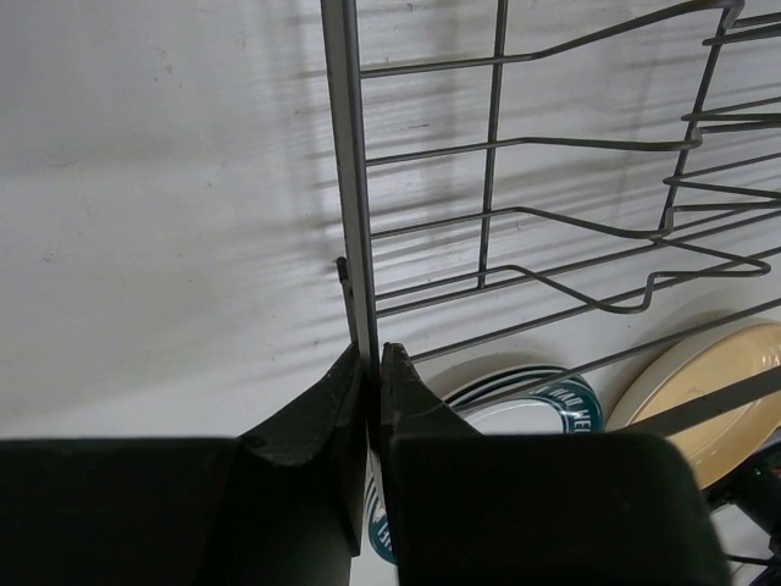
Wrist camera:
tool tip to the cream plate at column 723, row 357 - 351 millimeters
